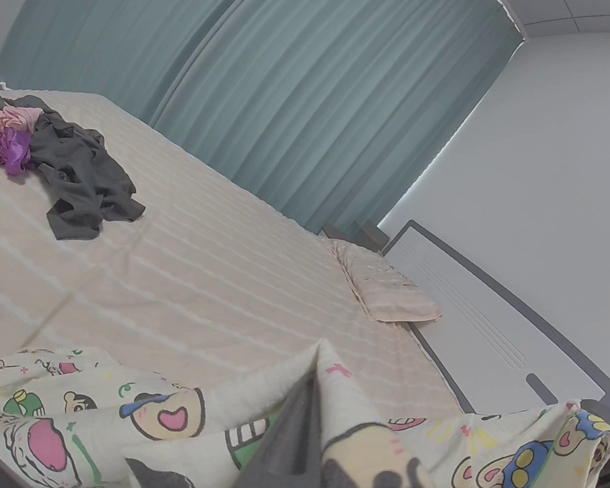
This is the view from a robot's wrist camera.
Query: Please report the distance between the lens and pixel <186, 318>. I need it in cm.
Result: roughly 41.6 cm
Query: Say which is nearer to the lens: pixel <209, 332> or pixel <369, 131>.
Result: pixel <209, 332>
Query: What's the distance to pixel <393, 21> from the camera position (cm)?
Result: roughly 127.9 cm
Query: Estimate depth: pixel <152, 201>. I need it in cm.
Result: roughly 64.1 cm
Query: Depth of pixel <347, 184> from the viewer (cm)?
Result: roughly 178.2 cm
Query: Camera distance of pixel <130, 125> (cm)?
Result: roughly 98.3 cm
Query: Distance of pixel <130, 125> relative to pixel <347, 184> (cm)?
Result: roughly 138.1 cm
